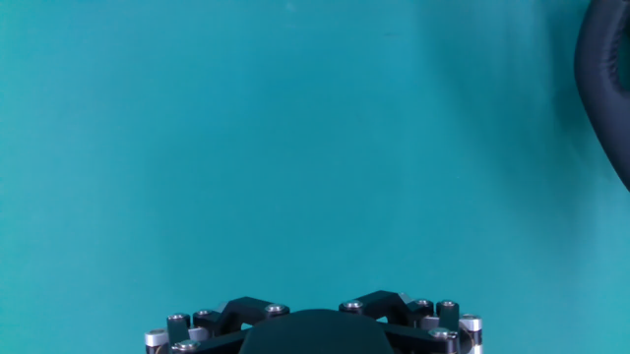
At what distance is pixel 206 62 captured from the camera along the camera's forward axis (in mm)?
441

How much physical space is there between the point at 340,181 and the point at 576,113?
9.71 inches

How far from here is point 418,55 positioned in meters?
0.445

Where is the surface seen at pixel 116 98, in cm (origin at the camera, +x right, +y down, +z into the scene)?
(-19.9, -8.3, 44.0)

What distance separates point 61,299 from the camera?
44.2 centimetres

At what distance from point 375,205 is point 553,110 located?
0.662ft

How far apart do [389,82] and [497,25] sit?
0.122 meters

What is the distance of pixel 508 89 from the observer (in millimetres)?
447

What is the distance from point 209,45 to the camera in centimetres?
44.1

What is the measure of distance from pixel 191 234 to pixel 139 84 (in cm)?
15.7

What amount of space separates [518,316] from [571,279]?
6.5 centimetres

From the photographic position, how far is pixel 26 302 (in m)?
0.441

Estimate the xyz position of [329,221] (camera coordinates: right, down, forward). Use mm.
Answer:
(11, 39, 446)

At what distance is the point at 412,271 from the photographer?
448mm

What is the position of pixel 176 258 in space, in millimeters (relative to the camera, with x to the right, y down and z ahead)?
(-141, 75, 443)

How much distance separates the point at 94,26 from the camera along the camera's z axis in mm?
439

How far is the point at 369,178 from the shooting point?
446 millimetres

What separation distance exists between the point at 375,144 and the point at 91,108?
0.284m
